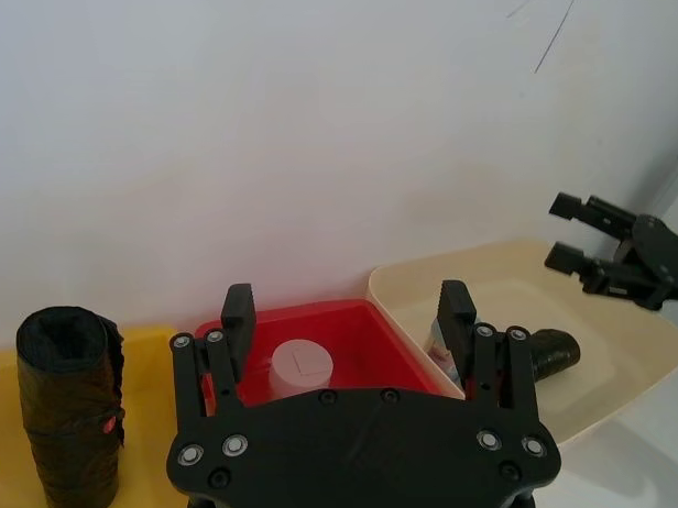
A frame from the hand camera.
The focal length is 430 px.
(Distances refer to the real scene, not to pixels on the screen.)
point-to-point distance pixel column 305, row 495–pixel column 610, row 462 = 53 cm
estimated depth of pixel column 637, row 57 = 55 cm
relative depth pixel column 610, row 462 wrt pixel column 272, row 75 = 18 cm
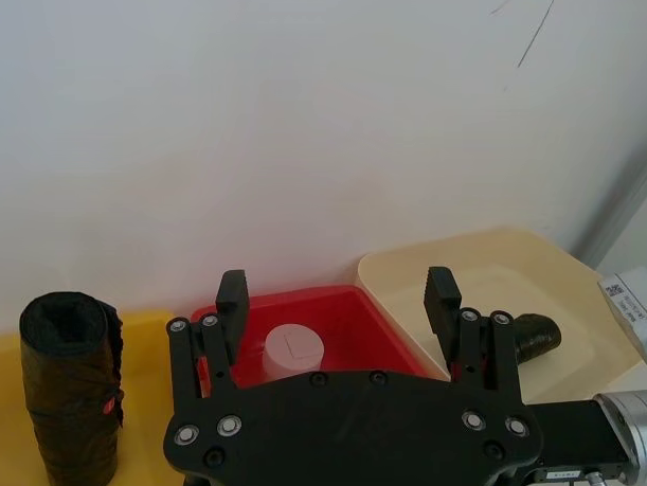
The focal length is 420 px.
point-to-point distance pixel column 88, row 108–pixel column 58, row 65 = 3 cm
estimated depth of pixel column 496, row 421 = 11 cm
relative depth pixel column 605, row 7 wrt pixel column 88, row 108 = 22 cm
